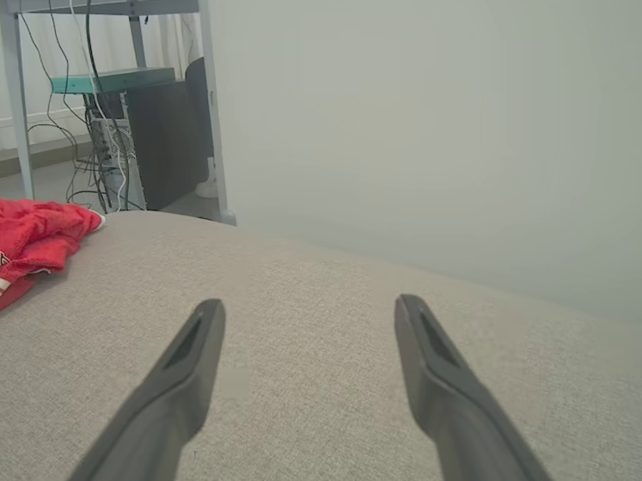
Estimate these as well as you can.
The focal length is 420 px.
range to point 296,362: 31.3 cm
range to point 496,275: 74.8 cm
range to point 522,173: 67.5 cm
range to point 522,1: 60.5 cm
